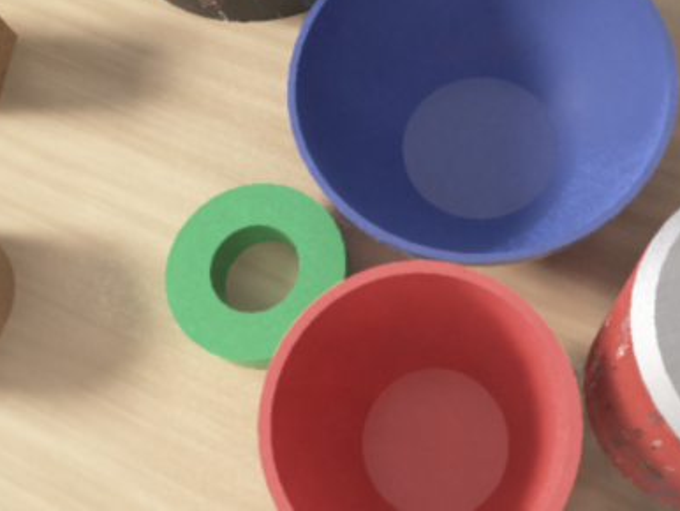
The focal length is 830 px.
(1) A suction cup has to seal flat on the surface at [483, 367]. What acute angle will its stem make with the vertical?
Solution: roughly 71°
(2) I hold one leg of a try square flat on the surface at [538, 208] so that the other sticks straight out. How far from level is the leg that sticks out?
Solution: roughly 43°
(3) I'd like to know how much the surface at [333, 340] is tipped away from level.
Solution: roughly 85°
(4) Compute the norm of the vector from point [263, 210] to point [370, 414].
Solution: roughly 81 mm
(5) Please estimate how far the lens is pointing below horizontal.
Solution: roughly 70°
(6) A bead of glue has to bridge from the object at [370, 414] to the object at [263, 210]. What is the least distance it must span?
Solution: roughly 17 mm
